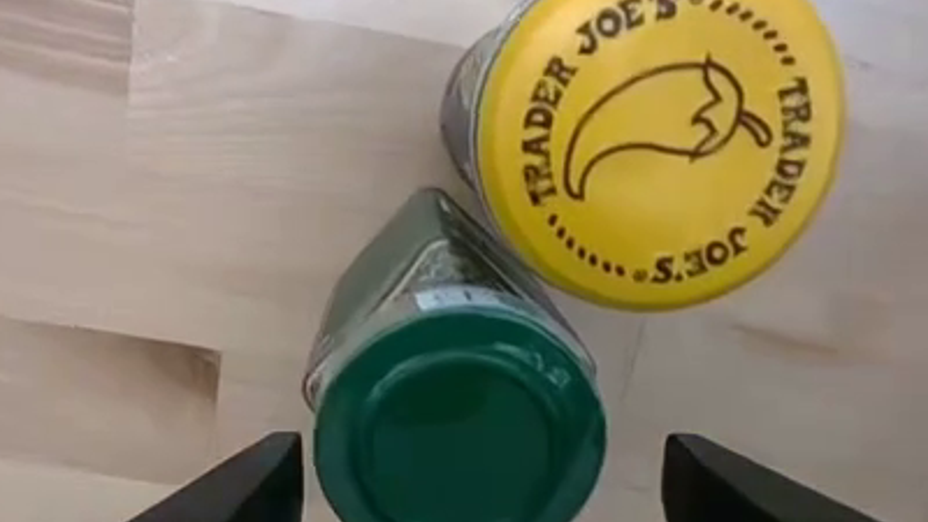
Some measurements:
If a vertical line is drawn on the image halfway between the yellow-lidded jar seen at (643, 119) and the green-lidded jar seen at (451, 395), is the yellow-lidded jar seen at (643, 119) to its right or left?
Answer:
right
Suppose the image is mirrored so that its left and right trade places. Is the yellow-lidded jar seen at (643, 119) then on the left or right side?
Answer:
left
